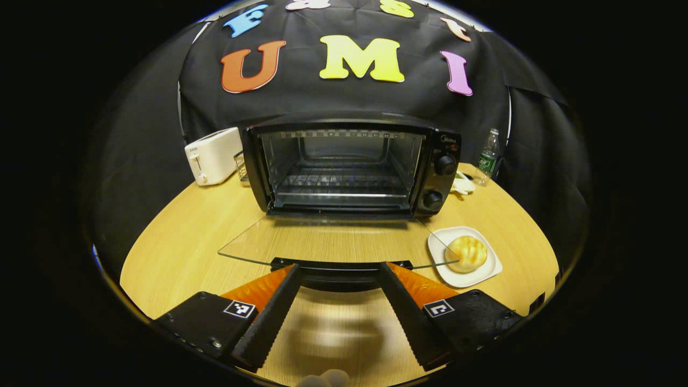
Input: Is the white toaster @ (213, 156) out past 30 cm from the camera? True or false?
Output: true
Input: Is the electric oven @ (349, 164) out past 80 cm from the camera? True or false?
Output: false
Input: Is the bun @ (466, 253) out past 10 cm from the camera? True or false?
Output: true
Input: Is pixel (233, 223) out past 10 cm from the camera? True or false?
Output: true
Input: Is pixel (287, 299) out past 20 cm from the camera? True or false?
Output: false
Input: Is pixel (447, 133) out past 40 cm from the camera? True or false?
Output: false
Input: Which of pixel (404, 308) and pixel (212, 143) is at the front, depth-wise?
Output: pixel (404, 308)
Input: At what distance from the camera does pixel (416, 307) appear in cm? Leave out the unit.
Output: 6.9
